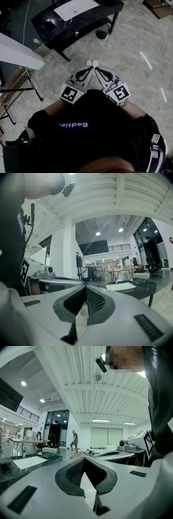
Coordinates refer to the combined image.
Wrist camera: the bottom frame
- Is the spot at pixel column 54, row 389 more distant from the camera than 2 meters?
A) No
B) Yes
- B) Yes
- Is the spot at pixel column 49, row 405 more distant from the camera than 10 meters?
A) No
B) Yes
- A) No
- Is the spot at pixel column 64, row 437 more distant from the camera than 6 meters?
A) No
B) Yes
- A) No
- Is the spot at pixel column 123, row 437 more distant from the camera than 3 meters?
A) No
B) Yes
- B) Yes
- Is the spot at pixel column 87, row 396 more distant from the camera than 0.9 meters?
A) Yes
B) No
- A) Yes
